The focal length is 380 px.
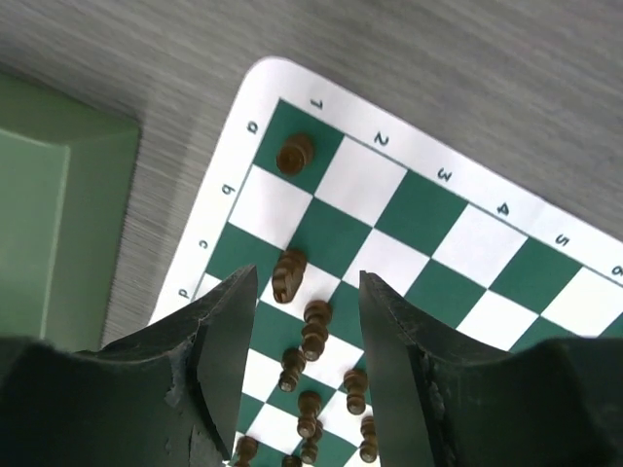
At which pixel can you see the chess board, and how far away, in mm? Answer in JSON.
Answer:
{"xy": [229, 166], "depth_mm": 204}

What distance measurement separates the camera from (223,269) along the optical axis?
0.745ft

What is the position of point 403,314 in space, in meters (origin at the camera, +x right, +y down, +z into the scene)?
(0.023, 0.021, 0.097)

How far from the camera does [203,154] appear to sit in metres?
0.20

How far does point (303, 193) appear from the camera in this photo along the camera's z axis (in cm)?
20.5

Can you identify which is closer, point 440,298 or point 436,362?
point 436,362

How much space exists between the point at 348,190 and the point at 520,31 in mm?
106

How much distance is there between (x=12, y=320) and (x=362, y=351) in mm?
238

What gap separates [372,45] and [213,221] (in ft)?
0.41

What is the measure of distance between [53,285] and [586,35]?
0.27 m

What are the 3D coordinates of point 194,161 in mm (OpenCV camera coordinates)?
(-64, -39, 206)

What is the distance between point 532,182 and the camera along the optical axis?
0.632 feet

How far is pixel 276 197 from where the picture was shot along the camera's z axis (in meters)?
0.21

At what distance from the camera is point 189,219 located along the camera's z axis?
0.22m

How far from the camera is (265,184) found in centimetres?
20.6

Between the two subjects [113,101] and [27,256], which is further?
[27,256]

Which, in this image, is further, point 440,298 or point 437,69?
point 440,298

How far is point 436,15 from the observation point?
17.0 centimetres
